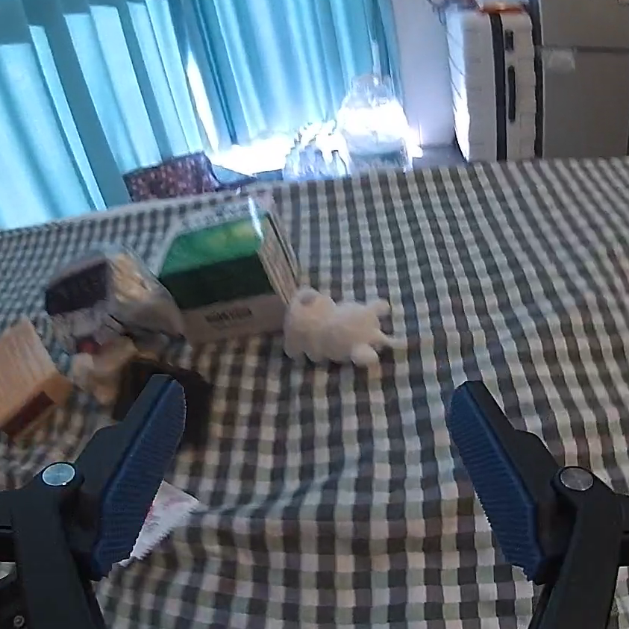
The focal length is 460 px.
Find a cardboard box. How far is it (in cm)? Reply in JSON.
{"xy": [226, 265], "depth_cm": 29.3}
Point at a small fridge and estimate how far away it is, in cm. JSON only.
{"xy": [582, 13], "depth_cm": 118.0}
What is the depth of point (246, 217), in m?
0.322
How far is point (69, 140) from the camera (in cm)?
115.5
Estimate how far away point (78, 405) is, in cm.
30.4
